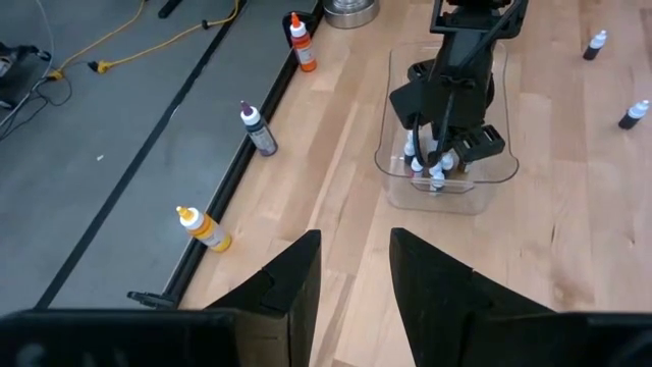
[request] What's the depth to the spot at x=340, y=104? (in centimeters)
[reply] 62.3 cm
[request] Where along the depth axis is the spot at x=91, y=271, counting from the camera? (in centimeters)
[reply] 155.7 cm
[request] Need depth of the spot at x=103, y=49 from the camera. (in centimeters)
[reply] 268.1 cm
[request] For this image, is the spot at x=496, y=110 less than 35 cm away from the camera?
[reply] No
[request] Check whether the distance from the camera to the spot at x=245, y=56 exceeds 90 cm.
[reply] Yes
